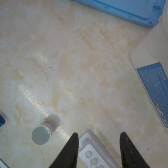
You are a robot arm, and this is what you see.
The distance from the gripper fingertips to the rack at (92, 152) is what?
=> 16.9 centimetres
